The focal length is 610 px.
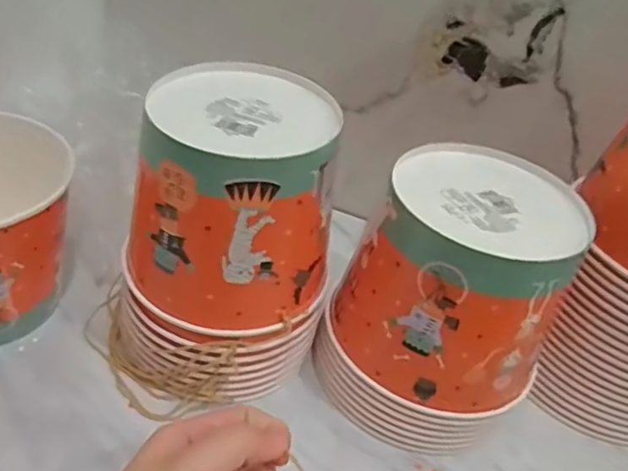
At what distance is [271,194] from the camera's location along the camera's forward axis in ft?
1.20

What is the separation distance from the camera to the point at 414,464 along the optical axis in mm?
460

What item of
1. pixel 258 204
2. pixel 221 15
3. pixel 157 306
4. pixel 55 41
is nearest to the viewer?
pixel 258 204

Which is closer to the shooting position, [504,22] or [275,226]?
[275,226]

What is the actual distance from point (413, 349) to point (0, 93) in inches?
17.02

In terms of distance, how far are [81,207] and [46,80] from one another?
15.0 centimetres

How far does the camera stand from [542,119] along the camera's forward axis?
573mm

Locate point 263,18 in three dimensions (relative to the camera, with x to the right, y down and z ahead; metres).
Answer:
(-0.065, -0.278, 0.775)

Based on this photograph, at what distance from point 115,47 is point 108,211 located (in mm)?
213

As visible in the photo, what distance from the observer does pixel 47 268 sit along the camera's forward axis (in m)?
0.45

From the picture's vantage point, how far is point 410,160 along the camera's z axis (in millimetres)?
451

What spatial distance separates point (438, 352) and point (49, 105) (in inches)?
17.59

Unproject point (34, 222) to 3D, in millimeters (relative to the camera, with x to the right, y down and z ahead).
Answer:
(-199, -10, 407)

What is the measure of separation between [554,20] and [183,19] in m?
0.40

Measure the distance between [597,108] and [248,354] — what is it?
35.9 cm

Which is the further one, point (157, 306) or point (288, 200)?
point (157, 306)

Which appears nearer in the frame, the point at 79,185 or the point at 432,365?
the point at 432,365

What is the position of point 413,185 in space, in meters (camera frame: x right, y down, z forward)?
(0.066, -0.035, 0.431)

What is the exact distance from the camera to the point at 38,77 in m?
0.57

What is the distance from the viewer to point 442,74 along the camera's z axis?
1.878 ft

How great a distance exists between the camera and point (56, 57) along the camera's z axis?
23.18 inches

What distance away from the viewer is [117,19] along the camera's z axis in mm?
641

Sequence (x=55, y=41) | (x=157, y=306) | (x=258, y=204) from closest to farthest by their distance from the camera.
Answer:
(x=258, y=204), (x=157, y=306), (x=55, y=41)
